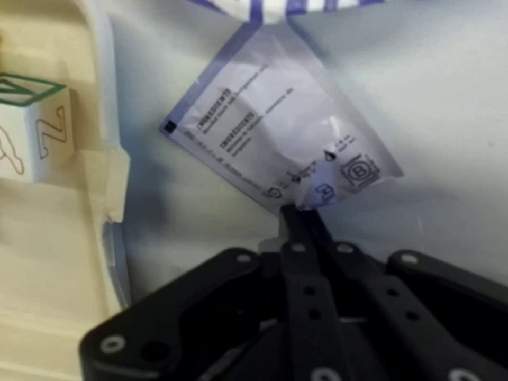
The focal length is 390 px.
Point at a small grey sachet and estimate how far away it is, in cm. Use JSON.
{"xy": [277, 121], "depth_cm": 14.8}
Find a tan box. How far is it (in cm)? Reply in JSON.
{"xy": [28, 275], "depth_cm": 22.2}
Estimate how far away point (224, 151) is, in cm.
15.9
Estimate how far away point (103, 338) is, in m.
0.09
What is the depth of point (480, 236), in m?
0.17
